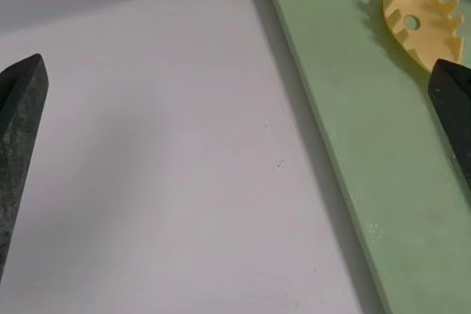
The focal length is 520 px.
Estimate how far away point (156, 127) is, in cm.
25.9
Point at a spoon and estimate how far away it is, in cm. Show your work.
Location: (422, 21)
Edges: (386, 28), (457, 10)
Size in pixels = sqrt((457 - 386)^2 + (28 - 10)^2) = 73 px
True size: about 4.1 cm
Depth = focal length * true size / size in pixels = 520 * 4.1 / 73 = 29.2 cm
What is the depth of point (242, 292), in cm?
23.6
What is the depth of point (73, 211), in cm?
24.3
